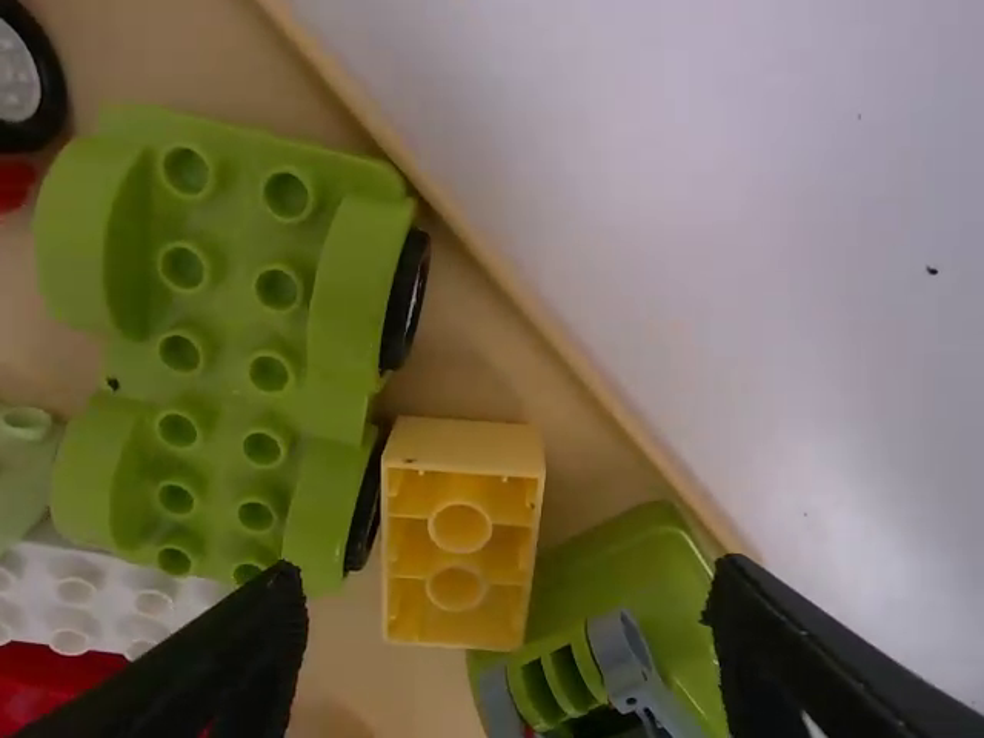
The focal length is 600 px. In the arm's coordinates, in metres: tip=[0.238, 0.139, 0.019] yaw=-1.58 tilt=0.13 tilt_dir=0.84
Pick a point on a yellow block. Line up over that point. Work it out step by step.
Yellow block: at (460, 529)
Where the gripper would land: (520, 495)
Gap right in the image ≈ -0.013 m
Gap up in the image ≈ -0.008 m
Image right, in the arm's axes = (cos(yaw), sin(yaw)) = (cos(-1.58), sin(-1.58)) = (-0.009, -1.000)
Image up, in the arm's axes = (-sin(yaw), cos(yaw)) = (1.000, -0.009)
Move = gap right × image right + gap up × image up = -0.013 × (-0.009, -1.000) + (-0.008) × (1.000, -0.009) = (-0.008, 0.013) m
Goal = tip + move = (0.238, 0.139) + (-0.008, 0.013) = (0.230, 0.152) m
Distance to move = √((-0.008)² + 0.013²) = 0.015 m
Already lined up (within 0.02 m)? 0.015 < 0.02, so yes
